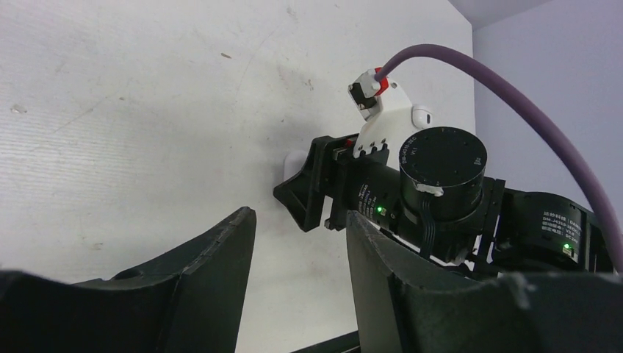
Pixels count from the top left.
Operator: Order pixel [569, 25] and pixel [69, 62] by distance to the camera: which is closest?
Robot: Pixel [69, 62]
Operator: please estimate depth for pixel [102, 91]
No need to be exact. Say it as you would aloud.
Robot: Twenty-eight centimetres
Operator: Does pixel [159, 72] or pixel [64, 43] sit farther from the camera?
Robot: Pixel [159, 72]
